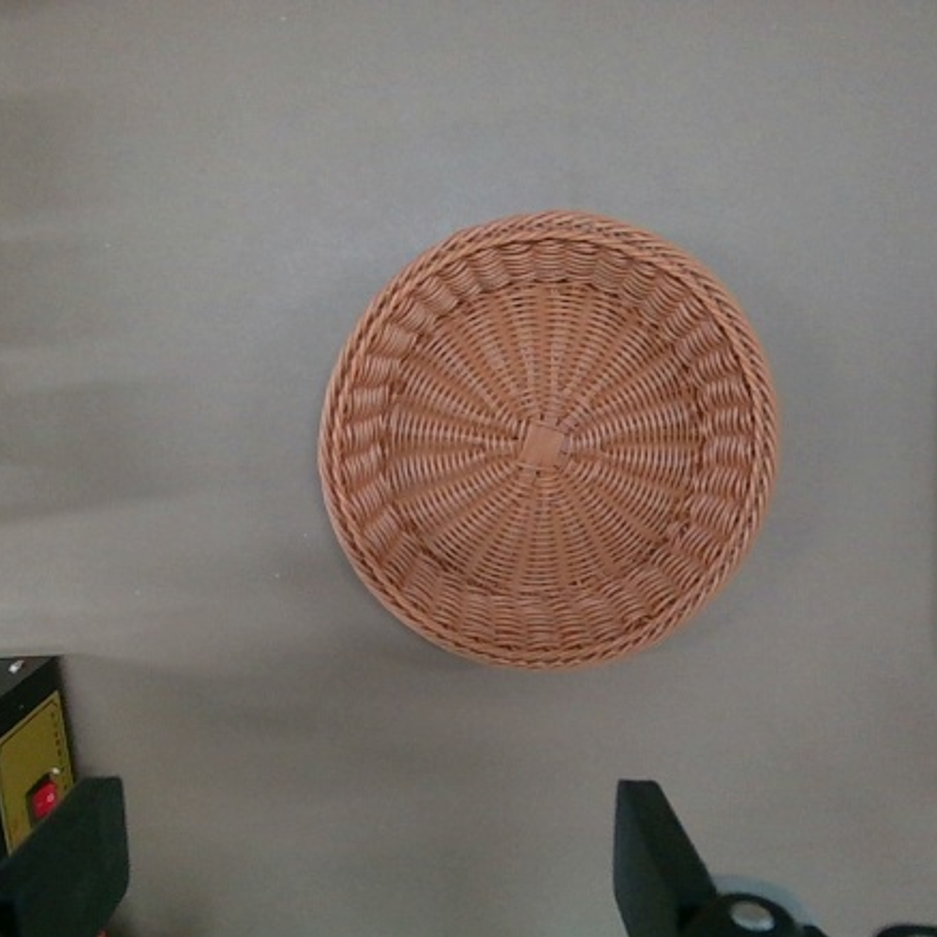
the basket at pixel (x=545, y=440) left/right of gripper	Right.
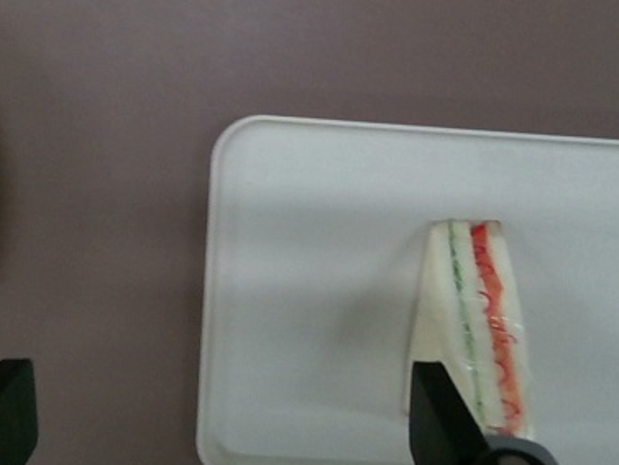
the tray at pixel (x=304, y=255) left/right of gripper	Right.
